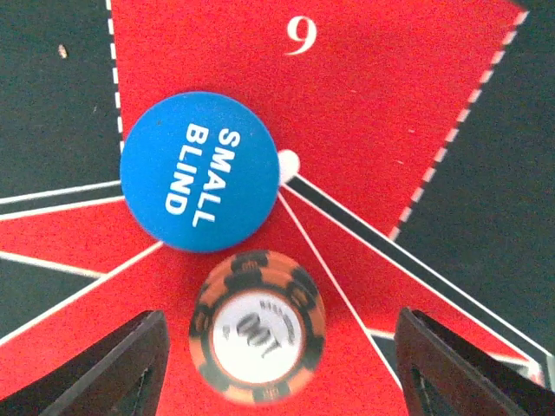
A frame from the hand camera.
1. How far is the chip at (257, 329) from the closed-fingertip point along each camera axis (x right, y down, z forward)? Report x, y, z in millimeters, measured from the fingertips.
(-7, 0, 0)
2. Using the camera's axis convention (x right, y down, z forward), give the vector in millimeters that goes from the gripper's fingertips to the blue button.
(-24, -46, 6)
